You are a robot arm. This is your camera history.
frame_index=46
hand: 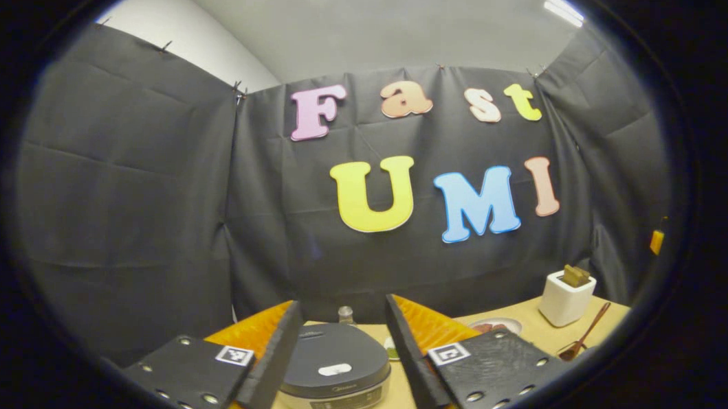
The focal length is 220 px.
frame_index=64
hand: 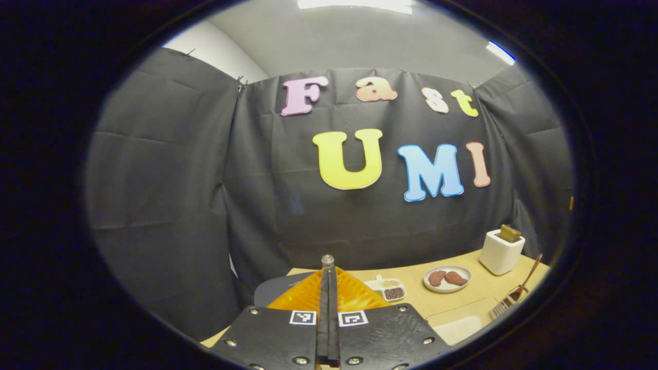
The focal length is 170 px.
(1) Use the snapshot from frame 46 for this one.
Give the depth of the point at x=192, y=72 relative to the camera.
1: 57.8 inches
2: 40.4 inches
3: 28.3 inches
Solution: 3
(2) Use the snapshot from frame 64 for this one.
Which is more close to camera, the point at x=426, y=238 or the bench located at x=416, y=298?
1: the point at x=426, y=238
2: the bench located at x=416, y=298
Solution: 2
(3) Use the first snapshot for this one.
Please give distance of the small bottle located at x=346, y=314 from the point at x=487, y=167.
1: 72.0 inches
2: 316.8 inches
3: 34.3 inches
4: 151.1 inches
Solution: 3
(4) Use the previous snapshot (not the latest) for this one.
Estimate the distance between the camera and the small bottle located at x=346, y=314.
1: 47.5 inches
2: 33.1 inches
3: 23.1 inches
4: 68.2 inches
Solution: 3
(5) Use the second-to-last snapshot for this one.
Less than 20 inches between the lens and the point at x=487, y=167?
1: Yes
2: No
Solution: 2
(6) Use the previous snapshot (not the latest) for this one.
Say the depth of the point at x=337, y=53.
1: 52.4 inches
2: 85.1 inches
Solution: 2
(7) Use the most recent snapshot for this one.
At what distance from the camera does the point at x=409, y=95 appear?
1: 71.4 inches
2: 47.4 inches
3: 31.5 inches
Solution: 3
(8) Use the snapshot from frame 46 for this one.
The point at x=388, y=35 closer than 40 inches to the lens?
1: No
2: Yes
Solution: 1
